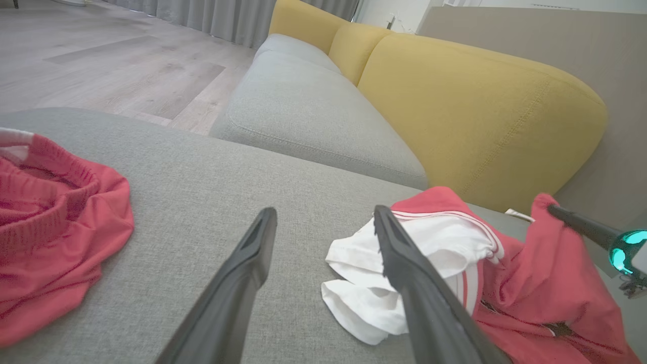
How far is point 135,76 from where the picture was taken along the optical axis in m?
1.327

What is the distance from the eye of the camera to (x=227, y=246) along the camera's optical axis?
0.207 m

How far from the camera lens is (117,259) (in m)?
0.169

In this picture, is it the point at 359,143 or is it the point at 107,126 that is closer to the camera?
the point at 107,126

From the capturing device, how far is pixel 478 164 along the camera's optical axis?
607 millimetres

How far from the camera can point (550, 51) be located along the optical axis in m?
0.784

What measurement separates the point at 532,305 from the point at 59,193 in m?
0.420

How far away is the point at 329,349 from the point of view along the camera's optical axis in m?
0.170

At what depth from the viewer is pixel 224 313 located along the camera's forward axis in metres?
0.062

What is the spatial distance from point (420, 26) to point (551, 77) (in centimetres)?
137.7

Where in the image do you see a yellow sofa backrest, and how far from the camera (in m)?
(479,110), 0.615 m

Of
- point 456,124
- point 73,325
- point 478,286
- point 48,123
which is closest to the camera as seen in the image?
point 73,325

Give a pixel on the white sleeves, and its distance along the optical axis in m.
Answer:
(369, 262), 0.217 m

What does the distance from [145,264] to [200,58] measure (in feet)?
7.764

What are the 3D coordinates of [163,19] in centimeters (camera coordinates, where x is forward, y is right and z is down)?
(283.3, -191.3, -206.6)

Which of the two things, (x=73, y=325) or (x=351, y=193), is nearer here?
(x=73, y=325)

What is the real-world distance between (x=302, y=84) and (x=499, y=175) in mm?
640

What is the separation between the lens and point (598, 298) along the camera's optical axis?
0.220 m

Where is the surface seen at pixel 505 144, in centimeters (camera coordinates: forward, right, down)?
(56.4, 42.1, -11.3)
